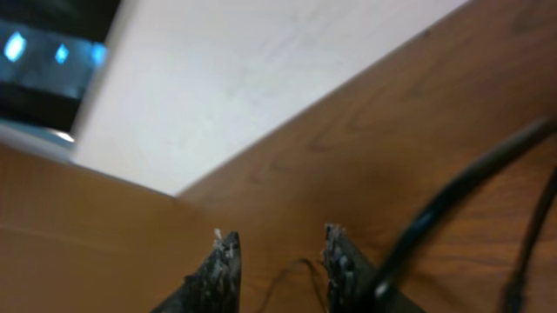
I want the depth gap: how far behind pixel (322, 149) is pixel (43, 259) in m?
0.263 meters.
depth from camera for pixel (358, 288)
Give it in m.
0.062 meters.
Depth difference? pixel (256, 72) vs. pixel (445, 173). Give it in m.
0.210 meters.
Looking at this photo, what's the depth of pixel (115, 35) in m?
0.499 meters.
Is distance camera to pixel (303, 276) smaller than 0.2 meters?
No.
